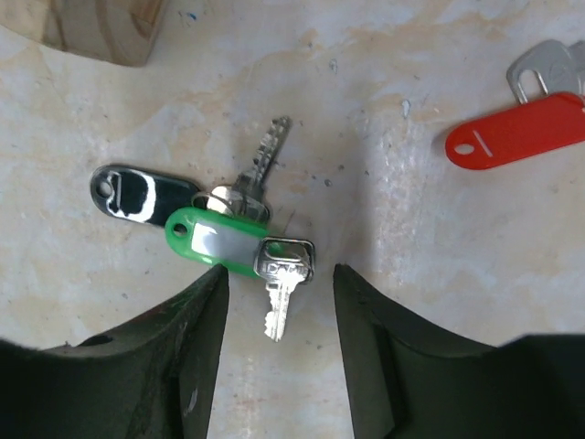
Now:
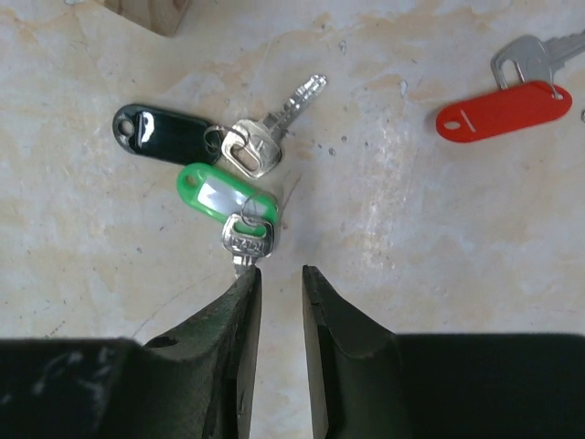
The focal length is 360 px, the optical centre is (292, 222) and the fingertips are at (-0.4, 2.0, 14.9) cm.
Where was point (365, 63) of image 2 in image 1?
[360, 83]
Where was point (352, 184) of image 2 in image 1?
[352, 217]
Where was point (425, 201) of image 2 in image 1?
[437, 233]
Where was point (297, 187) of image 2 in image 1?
[291, 223]
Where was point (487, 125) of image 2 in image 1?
[506, 148]
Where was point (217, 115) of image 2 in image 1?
[198, 149]
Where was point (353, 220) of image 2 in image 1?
[356, 257]
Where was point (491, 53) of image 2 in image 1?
[506, 63]
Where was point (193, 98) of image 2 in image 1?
[171, 132]
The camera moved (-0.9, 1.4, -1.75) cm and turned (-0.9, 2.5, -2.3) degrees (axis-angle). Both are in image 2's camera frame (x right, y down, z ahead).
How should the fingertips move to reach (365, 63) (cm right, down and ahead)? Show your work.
Same point in image 1: (360, 83)
Lens distortion: small
Corrected for the turn = (360, 83) rotated by (0.9, -2.5, 2.3) degrees = (350, 80)
Shift in y = 80 − 63 = 17 px
Pixels from centre = 80 − 222 = -142 px
Depth = (focal length × move down − pixels from centre × move ahead) ÷ shift = (360 × 1.4 − (-142) × (-1.75)) ÷ 17 = (504 − 248.5) ÷ 17 = 255.5 ÷ 17 = 15.0 cm
Right of the camera = (x − centre x) × depth ÷ focal length = (365 − 292) × 15.0 ÷ 360 = 3.0 cm
Down from the camera = (y − centre y) × depth ÷ focal length = (63 − 222) × 15.0 ÷ 360 = -6.6 cm
Offset = (right, down, depth) − fingertips = (3.0, -6.6, 15.0) − (-0.4, 2.0, 14.9) = (3.4, -8.6, 0.1) cm
Between the fingers? no
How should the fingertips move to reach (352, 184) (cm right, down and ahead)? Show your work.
Same point in image 1: (352, 217)
Lens distortion: small
Corrected for the turn = (352, 217) rotated by (0.9, -2.5, 2.3) degrees = (336, 213)
Shift in y = 213 − 184 = 29 px
Pixels from centre = 213 − 222 = -9 px
Depth = (focal length × move down − pixels from centre × move ahead) ÷ shift = (360 × 1.4 − (-9) × (-1.75)) ÷ 29 = (504 − 15.75) ÷ 29 = 488.25 ÷ 29 = 16.8 cm
Right of the camera = (x − centre x) × depth ÷ focal length = (352 − 292) × 16.8 ÷ 360 = 2.8 cm
Down from the camera = (y − centre y) × depth ÷ focal length = (184 − 222) × 16.8 ÷ 360 = -1.8 cm
Offset = (right, down, depth) − fingertips = (2.8, -1.8, 16.8) − (-0.4, 2.0, 14.9) = (3.2, -3.8, 1.9) cm
Between the fingers? no
